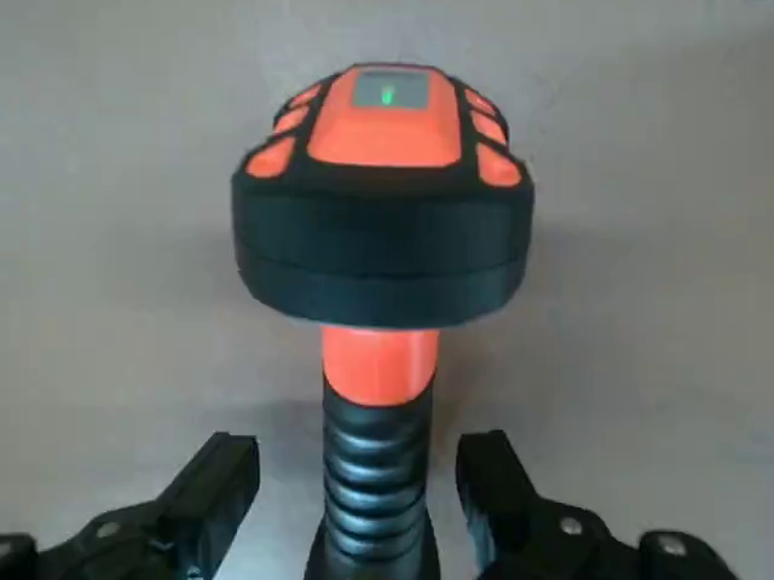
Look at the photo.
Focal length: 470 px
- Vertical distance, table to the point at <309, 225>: 9.6cm.
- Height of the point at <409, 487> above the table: 7.2cm.
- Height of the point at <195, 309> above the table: 0.0cm.
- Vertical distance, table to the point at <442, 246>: 9.5cm.
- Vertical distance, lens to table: 18.1cm.
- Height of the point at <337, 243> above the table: 9.6cm.
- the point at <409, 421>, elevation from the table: 7.4cm.
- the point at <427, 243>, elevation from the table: 9.6cm.
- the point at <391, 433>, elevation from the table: 7.6cm.
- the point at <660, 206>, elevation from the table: 0.0cm.
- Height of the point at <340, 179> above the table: 9.2cm.
